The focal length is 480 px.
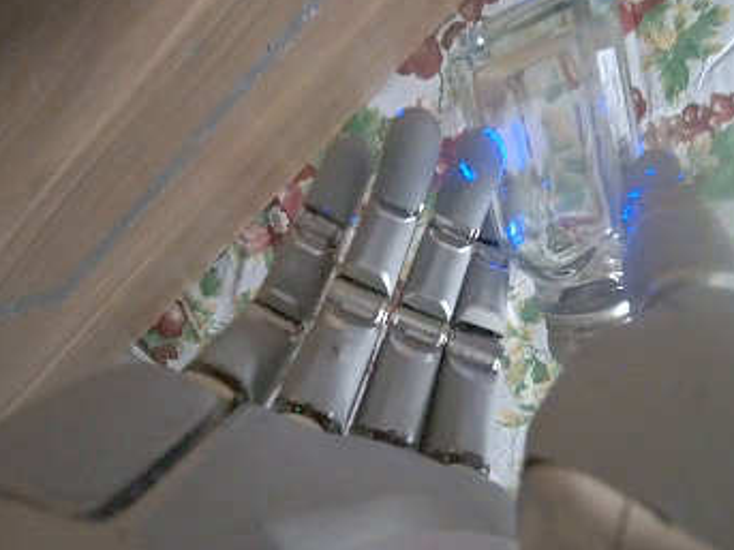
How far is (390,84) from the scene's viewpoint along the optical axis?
1.873 ft

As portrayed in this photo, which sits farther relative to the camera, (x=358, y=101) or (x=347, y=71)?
(x=358, y=101)

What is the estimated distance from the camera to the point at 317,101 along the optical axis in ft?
1.501

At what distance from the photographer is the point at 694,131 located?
494mm

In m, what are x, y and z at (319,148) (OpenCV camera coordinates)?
(-0.048, -0.133, 0.587)

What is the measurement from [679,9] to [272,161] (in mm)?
448

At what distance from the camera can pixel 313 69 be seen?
397 millimetres

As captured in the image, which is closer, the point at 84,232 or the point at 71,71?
the point at 71,71

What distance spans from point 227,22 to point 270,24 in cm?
3.6

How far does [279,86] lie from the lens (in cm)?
37.5

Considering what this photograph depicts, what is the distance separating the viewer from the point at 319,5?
326mm

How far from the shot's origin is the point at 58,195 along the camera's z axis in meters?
0.293

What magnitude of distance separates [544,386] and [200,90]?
49.6cm

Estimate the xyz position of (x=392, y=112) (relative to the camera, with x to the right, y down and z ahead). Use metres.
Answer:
(0.035, -0.173, 0.578)

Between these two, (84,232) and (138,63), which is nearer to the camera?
(138,63)

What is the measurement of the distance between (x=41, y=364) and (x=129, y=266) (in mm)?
136

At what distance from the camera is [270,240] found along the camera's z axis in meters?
0.643
